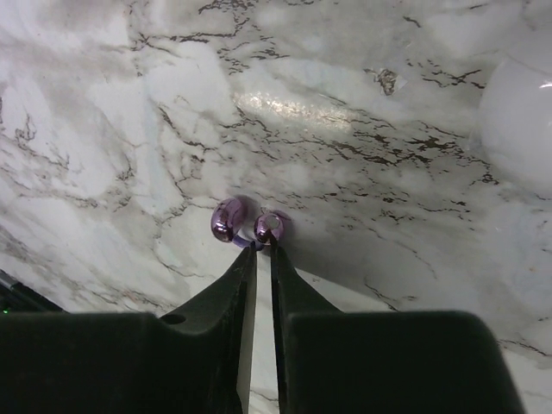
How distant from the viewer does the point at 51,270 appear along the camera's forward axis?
300 mm

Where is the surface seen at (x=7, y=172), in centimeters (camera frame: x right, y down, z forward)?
(-19.7, -2.6, 24.3)

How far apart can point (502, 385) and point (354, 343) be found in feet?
0.043

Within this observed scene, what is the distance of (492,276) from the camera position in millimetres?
110

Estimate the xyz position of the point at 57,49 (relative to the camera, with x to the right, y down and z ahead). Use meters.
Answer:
(-0.102, -0.073, 0.154)

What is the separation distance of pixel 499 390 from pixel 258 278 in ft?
0.466

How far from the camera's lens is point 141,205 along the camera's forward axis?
184 millimetres

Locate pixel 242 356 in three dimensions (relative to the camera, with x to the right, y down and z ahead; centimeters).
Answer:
(-1.0, 4.0, 9.0)

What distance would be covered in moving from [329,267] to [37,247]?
0.272m

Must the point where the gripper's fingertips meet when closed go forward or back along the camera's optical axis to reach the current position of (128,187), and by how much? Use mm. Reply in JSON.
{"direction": "forward", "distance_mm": 33}

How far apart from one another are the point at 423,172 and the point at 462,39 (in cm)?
3.8

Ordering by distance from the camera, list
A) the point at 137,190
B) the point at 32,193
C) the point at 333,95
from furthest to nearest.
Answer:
1. the point at 32,193
2. the point at 137,190
3. the point at 333,95

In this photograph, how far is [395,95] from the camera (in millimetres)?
97

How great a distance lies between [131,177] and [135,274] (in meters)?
0.082

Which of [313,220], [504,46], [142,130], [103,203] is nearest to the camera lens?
[504,46]

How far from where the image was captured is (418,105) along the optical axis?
95mm

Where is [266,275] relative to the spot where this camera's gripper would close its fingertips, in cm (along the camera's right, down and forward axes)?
(0.1, 1.3, 1.5)

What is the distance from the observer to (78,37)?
14.4 cm

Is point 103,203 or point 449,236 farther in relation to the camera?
point 103,203

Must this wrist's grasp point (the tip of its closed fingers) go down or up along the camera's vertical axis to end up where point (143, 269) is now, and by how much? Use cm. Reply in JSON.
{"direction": "down", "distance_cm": 2.0}

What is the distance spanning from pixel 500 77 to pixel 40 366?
0.090m

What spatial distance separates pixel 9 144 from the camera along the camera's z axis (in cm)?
22.2

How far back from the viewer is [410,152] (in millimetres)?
103

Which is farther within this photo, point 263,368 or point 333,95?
point 263,368

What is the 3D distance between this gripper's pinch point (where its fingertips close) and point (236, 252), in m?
0.022

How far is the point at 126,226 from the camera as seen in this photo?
20.2 centimetres
